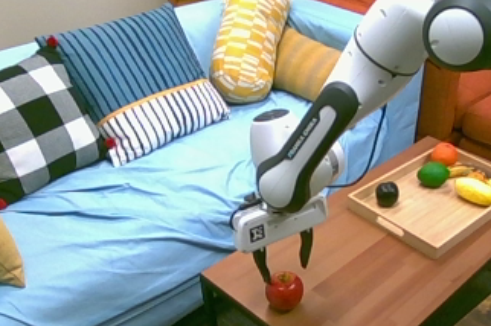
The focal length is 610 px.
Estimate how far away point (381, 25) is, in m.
0.85
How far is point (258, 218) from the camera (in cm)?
113.7
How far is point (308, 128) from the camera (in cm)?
93.2
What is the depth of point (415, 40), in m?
0.85
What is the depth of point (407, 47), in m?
0.86
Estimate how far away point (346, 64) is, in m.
0.90
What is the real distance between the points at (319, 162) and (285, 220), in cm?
25.3
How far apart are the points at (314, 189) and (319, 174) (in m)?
0.03
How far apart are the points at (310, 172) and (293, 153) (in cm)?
4.1
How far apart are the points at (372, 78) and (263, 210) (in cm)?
36.9
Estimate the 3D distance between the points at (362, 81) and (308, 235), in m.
0.43
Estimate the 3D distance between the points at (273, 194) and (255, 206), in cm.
15.5
